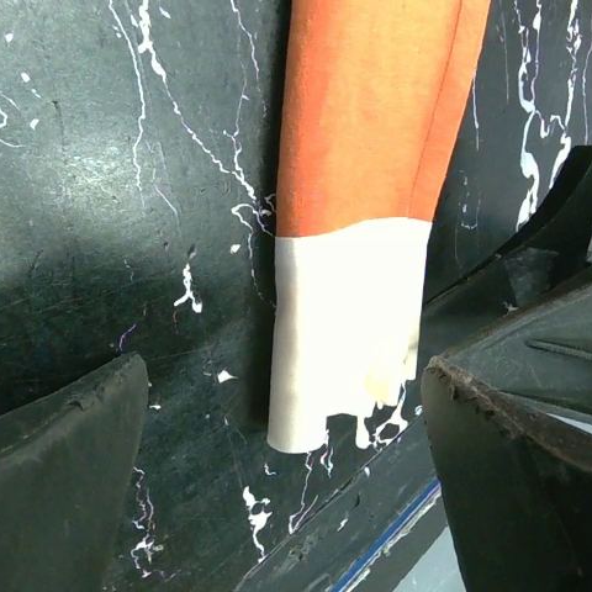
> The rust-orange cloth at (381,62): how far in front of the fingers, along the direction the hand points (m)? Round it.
0.07 meters.
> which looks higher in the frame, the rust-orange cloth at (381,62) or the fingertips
The rust-orange cloth at (381,62).
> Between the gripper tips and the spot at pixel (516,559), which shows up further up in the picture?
The gripper tips.
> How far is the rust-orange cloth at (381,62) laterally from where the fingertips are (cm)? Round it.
Right by 3 centimeters.
